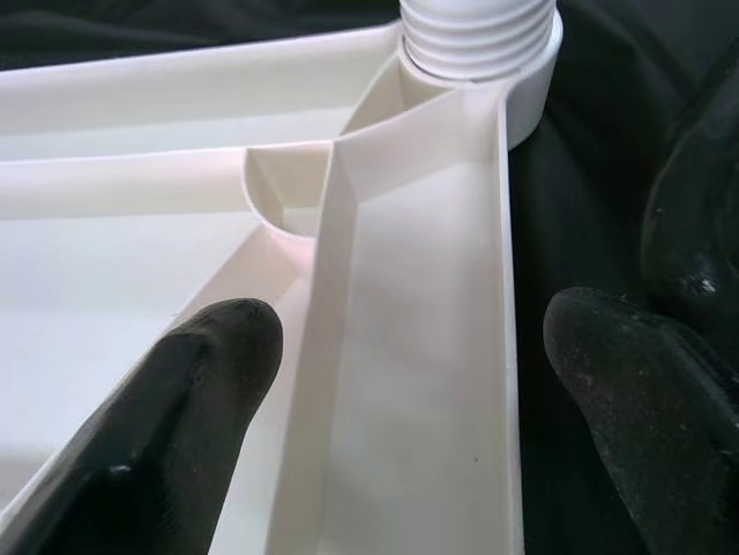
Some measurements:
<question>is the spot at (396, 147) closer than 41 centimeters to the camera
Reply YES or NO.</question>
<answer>YES</answer>
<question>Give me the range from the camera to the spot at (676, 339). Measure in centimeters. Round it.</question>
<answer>7</answer>
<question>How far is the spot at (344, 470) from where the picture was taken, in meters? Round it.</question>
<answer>0.16</answer>
